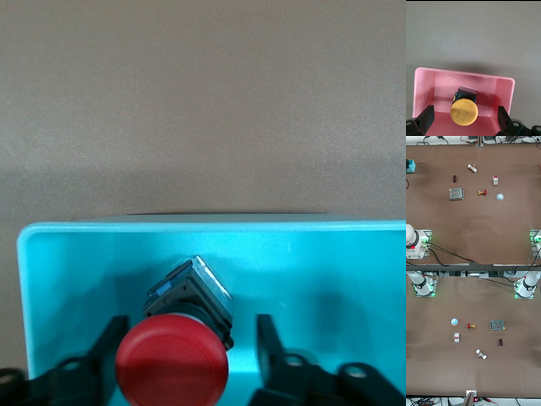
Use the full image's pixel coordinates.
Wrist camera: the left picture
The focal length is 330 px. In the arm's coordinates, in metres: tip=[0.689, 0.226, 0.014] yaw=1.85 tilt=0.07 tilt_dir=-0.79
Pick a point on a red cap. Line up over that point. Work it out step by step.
Red cap: pixel (172, 363)
Going straight down, the gripper lands at: (198, 307)
Error right in the picture: about 0.001 m
Error up in the picture: about 0.017 m, ignoring height (the point only appears below the landing spot because of the viewpoint)
Picture right, in the arm's axes = (cos(yaw), sin(yaw)) = (cos(1.85), sin(1.85)) = (-0.276, 0.961)
Picture up, in the arm's axes = (-sin(yaw), cos(yaw)) = (-0.961, -0.276)
Move = error right * picture right + error up * picture up = 0.001 * (-0.276, 0.961) + 0.017 * (-0.961, -0.276) = (-0.017, -0.004) m
Goal = tip + move = (0.689, 0.226) + (-0.017, -0.004) = (0.672, 0.222) m
Length of the move = sqrt((-0.017)^2 + (-0.004)^2) = 0.017 m
Already lined up (within 0.02 m)? 0.017 < 0.02, so yes
